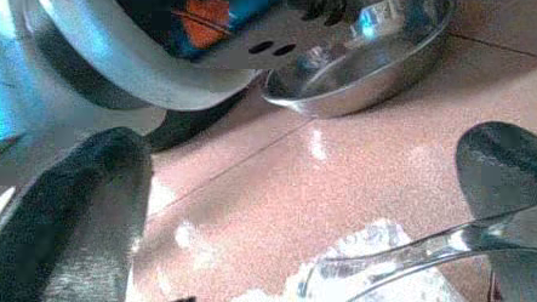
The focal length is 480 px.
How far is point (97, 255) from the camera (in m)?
0.07
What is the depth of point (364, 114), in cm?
32.9
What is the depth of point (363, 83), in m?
0.32
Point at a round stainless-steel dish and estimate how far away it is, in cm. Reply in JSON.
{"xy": [396, 41], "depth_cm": 39.4}
